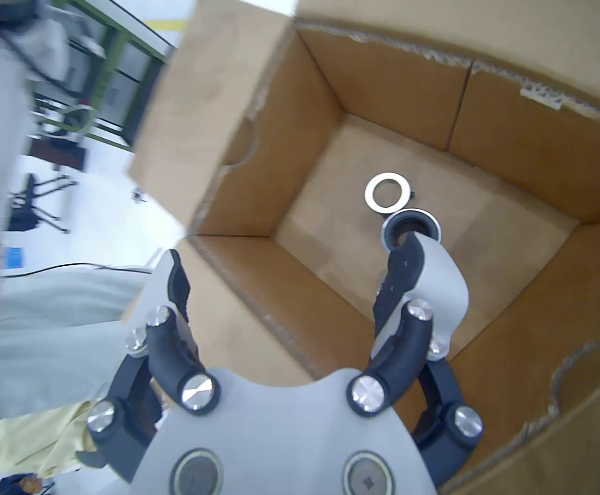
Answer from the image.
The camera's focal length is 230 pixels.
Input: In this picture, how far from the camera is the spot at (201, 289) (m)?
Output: 0.215 m from the camera.
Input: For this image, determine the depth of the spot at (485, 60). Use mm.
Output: Its depth is about 111 mm.
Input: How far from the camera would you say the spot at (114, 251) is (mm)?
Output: Roughly 1860 mm.
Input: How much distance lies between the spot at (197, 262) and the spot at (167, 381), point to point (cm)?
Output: That's roughly 17.4 cm.
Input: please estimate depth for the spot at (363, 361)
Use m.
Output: Maybe 0.212 m.
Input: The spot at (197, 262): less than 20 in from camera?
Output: yep
